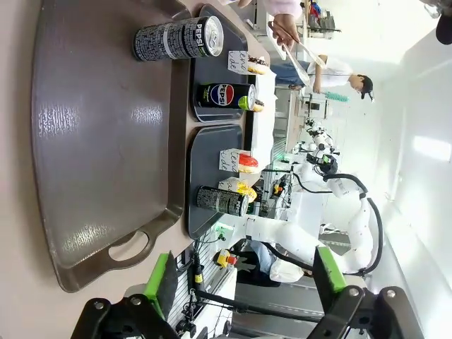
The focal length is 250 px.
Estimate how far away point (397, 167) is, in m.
3.566
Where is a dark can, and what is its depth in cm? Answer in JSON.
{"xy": [222, 95], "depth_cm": 47.3}
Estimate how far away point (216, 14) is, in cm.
50.2
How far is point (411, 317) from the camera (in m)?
0.066
